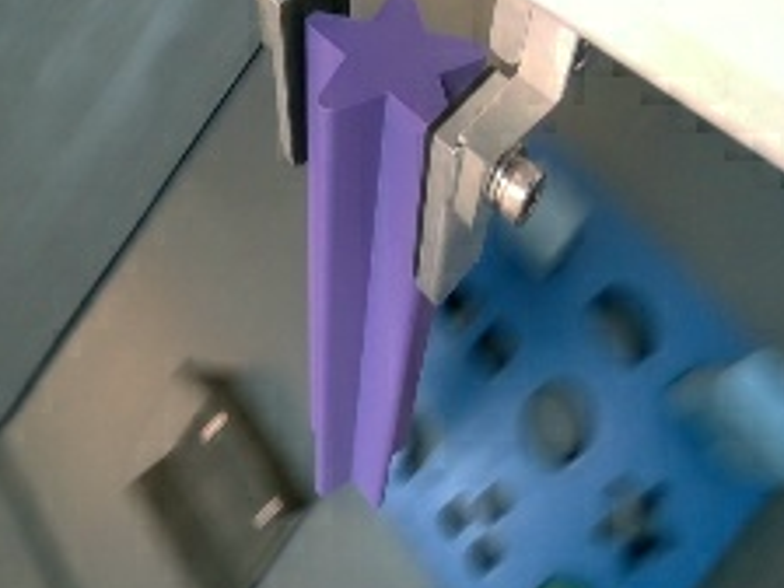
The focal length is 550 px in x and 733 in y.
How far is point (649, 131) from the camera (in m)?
0.419
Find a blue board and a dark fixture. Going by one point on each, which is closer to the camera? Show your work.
Blue board: pixel (610, 432), depth: about 35.8 cm
Dark fixture: pixel (222, 484), depth: about 47.7 cm
Depths: 35.8 < 47.7
Answer: blue board
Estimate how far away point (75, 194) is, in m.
0.513
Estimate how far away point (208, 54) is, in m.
0.512
